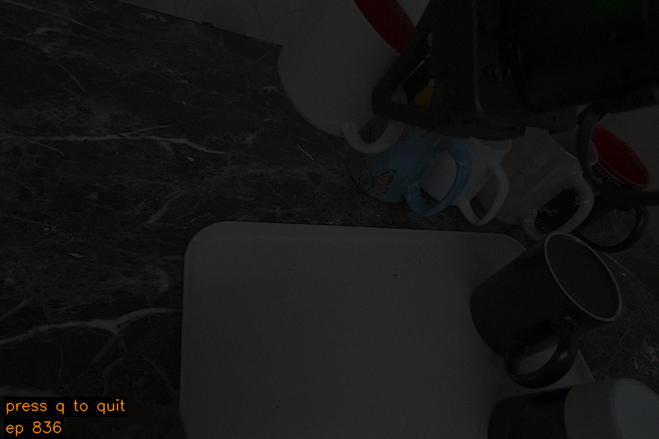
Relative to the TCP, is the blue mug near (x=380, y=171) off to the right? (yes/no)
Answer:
yes
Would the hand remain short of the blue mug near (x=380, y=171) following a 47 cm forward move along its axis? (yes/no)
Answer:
no
